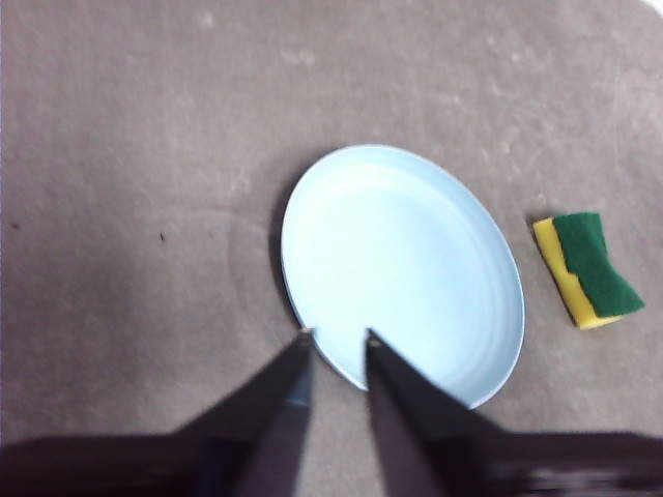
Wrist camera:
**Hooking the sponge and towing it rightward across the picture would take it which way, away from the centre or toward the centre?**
away from the centre

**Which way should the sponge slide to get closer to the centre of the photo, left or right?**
left

